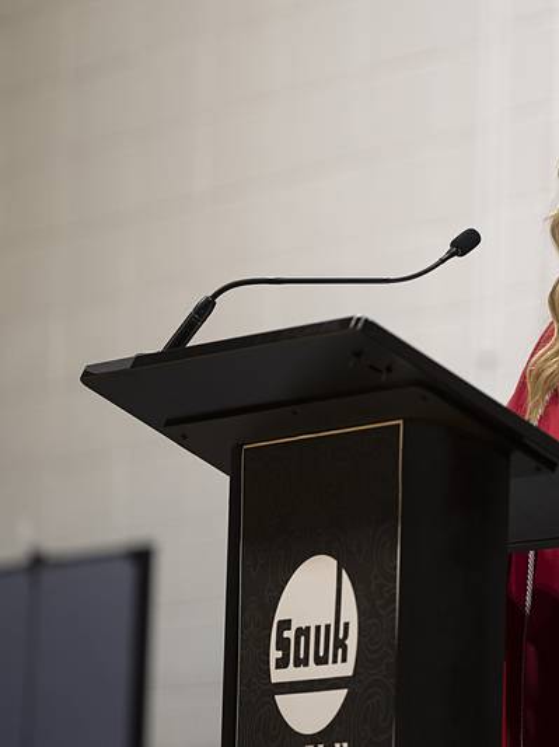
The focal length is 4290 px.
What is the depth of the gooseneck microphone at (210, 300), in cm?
503.2
